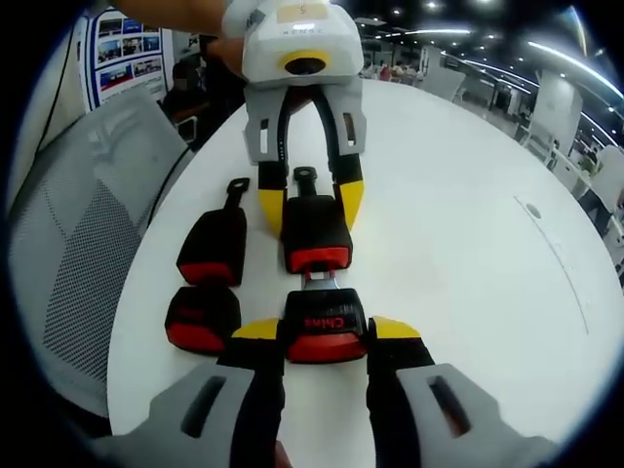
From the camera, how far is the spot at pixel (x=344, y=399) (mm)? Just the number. 99
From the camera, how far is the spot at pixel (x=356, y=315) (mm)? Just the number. 114
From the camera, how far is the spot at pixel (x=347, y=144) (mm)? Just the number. 149
